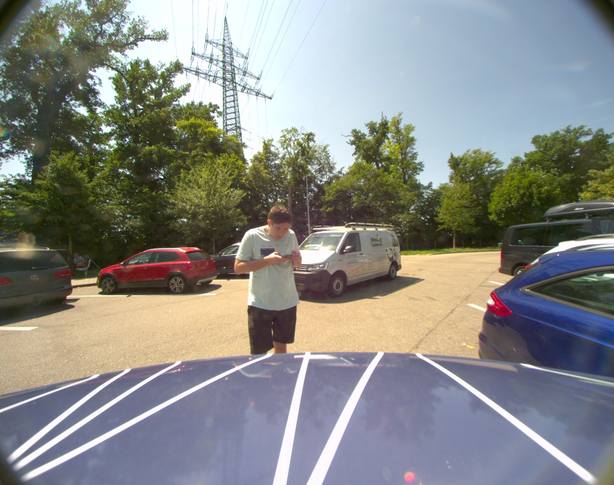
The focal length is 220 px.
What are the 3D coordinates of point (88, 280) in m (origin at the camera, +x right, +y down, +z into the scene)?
(-10.72, 1.70, 10.51)

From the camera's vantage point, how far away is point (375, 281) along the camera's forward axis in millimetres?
7351

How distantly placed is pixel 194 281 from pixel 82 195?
10706 mm

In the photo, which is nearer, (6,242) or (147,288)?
(147,288)

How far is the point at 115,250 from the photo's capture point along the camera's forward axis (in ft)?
61.0

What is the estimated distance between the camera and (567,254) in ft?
11.3

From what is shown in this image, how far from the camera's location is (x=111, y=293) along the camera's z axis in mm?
7043

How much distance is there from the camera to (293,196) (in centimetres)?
3017

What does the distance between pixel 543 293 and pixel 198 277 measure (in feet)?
25.1

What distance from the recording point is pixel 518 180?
2424 centimetres

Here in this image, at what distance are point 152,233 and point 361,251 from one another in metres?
20.3

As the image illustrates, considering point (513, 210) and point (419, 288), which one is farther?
point (513, 210)

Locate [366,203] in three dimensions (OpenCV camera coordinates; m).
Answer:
(7.55, -5.38, 27.88)

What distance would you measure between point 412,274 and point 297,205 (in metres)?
21.3

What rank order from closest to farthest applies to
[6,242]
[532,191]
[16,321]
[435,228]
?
[16,321] < [6,242] < [532,191] < [435,228]

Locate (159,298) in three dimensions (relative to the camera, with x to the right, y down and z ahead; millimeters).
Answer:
(-4779, 1732, 6945)

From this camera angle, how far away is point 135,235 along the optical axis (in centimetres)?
1943

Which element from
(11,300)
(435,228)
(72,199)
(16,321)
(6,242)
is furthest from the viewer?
(435,228)

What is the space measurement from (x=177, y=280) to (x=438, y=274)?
10.6 meters

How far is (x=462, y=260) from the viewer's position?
1610 centimetres

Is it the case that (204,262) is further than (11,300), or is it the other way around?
(204,262)

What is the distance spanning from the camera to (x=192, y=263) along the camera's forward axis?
713 centimetres

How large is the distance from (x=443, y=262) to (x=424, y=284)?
28.6 ft
